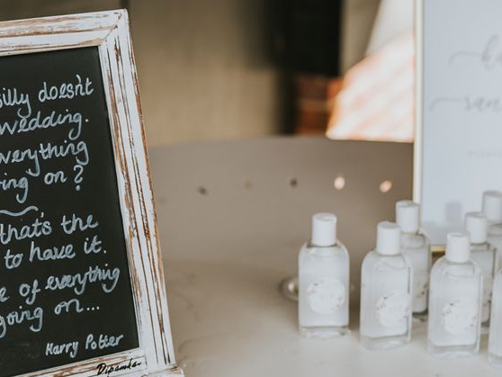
* **the white framed sign located at (10, 219) camera range (centimeters):** 110.8
* **the hand sanitiser bottle located at (454, 301) long side (centimeters):** 10.1
* **grip width for the hand sanitiser bottle located at (454, 301) (centimeters):** 4.1
